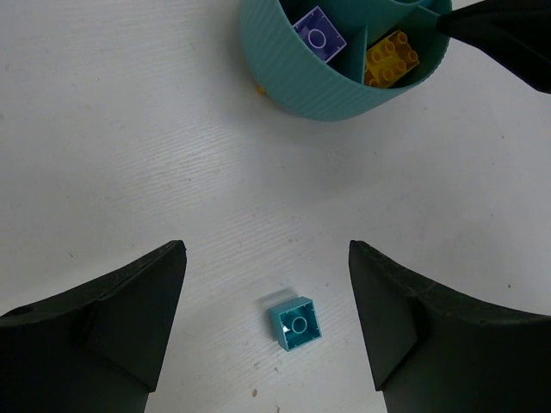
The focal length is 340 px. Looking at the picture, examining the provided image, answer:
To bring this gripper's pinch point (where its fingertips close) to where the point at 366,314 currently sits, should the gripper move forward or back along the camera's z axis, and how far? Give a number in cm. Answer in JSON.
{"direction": "back", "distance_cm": 2.9}

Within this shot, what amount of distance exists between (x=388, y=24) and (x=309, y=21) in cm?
5.3

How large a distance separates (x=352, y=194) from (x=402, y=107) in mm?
115

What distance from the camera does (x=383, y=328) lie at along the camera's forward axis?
10.1 cm

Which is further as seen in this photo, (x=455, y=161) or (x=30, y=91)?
(x=455, y=161)

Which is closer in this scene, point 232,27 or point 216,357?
point 216,357

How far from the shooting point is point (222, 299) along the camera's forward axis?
0.874 ft

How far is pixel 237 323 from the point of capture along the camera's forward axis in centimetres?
26.9

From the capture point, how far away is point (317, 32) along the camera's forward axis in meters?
0.223

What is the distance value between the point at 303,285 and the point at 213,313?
80mm

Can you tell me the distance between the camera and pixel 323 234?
30.4 cm

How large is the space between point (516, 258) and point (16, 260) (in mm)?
493

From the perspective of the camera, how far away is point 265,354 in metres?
0.276

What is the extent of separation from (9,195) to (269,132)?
0.194 meters

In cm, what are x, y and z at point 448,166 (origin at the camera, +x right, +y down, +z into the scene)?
(18.9, -4.9, 36.9)

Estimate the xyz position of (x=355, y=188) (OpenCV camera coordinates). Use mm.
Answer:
(73, -21, 321)

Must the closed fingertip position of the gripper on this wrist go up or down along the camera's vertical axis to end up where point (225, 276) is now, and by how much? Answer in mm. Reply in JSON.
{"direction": "down", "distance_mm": 36}

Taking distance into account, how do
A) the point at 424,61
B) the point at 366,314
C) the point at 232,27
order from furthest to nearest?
the point at 232,27 > the point at 424,61 > the point at 366,314

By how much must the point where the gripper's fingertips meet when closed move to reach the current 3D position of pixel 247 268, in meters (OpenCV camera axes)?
(-0.019, 0.031, 0.126)

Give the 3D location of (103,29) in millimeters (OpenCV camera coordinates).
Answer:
(-130, -136, 249)

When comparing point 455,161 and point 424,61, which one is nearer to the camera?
point 424,61

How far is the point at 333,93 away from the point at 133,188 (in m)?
0.159

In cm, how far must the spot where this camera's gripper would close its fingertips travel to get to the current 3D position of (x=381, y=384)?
7.0

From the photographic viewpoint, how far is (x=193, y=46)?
0.273 metres

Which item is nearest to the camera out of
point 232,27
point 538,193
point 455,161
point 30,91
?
point 30,91

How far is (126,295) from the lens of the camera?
9.3 cm

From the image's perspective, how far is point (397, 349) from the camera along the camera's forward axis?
89 millimetres
